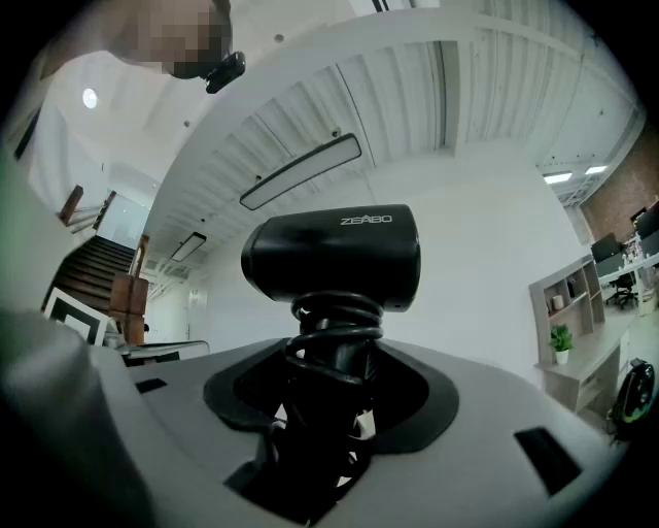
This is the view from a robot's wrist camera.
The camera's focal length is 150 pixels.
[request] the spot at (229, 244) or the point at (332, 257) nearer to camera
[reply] The point at (332, 257), I think.
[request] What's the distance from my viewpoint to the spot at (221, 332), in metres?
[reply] Approximately 1.94 m.
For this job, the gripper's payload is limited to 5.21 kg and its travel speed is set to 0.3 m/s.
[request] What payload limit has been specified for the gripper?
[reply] The gripper's payload is limited to 5.21 kg.
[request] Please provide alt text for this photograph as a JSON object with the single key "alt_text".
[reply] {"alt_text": "Fisheye view of a black cylindrical device on a coiled-cable mount in a bright white room, with stairs to the left and shelving to the right."}
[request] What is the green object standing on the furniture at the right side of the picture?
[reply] A potted plant.
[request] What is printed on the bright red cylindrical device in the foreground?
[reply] The device is black; it reads "ZEABO".
